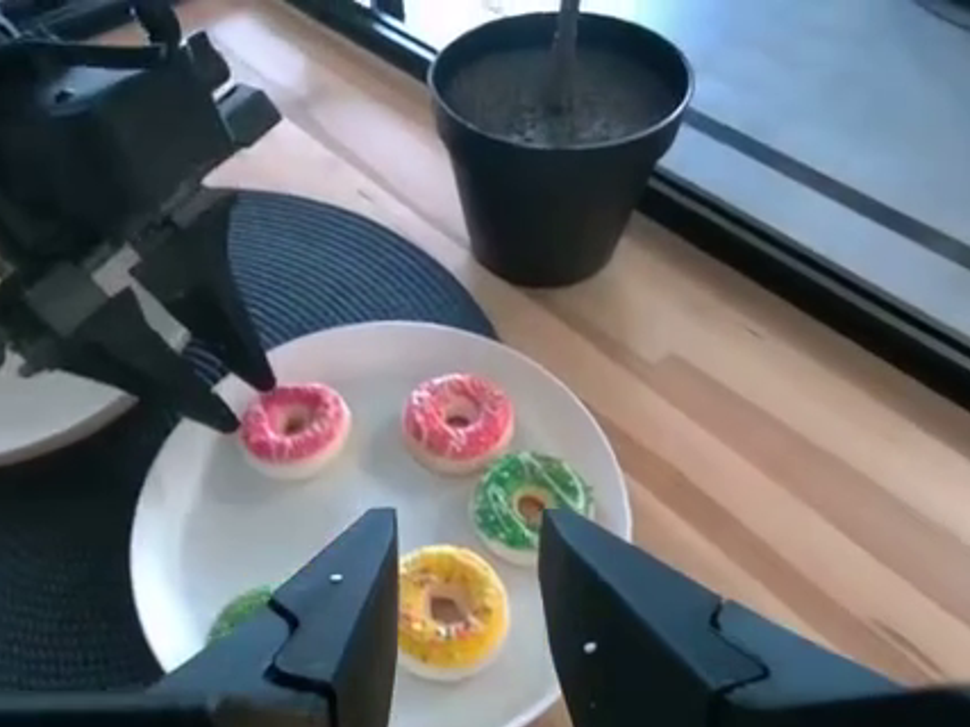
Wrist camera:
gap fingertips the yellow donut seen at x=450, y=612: 16.9 cm
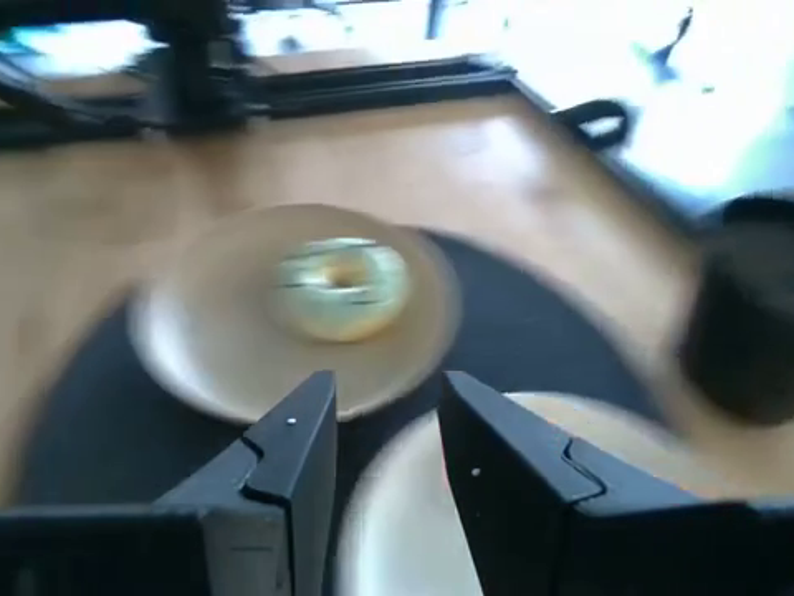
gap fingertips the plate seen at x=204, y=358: 24.5 cm
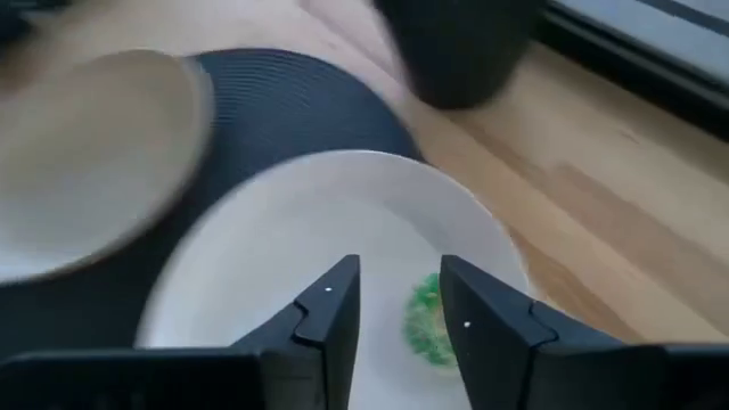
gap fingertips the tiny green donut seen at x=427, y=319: 7.6 cm
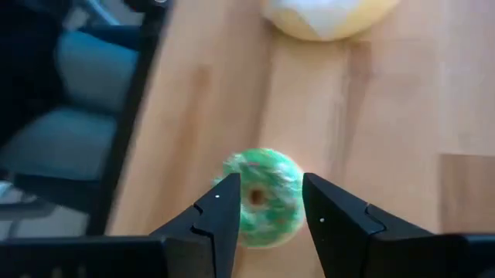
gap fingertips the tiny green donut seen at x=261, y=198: 1.6 cm
